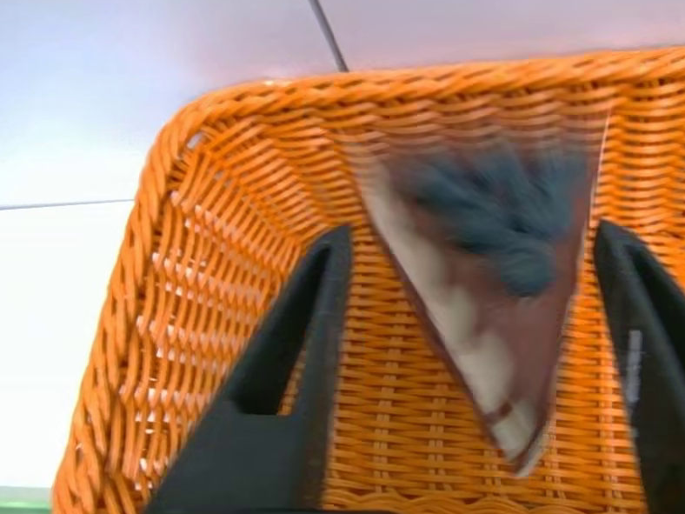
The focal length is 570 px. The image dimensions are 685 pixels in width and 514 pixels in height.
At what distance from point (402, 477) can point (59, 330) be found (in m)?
0.21

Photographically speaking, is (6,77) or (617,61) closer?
(617,61)

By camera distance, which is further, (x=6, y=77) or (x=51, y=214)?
(x=51, y=214)

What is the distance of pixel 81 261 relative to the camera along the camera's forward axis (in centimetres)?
36.0

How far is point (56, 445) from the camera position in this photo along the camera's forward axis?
0.31m

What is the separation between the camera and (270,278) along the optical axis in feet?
0.99

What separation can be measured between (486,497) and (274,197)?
17.4 centimetres

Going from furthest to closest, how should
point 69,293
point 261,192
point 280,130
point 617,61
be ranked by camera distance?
point 69,293, point 261,192, point 280,130, point 617,61

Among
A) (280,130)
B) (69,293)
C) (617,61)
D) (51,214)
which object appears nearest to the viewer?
(617,61)

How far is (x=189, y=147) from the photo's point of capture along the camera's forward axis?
26.6 cm

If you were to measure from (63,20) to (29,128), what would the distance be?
9.5 cm

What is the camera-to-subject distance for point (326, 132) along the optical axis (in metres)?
0.26

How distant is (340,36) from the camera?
229 mm

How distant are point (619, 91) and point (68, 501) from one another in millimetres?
248

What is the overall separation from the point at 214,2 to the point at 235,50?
0.03m

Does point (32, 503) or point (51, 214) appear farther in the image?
point (51, 214)

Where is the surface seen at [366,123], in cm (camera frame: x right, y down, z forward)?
(1.2, -5.9, 25.4)

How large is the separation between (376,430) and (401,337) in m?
0.04

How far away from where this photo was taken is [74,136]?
31.9 cm

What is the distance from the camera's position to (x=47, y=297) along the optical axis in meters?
0.35

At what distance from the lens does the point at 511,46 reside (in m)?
0.22

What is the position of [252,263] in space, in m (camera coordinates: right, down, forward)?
(-0.044, 0.003, 0.292)

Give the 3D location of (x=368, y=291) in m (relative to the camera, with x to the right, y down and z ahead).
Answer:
(0.014, 0.018, 0.292)
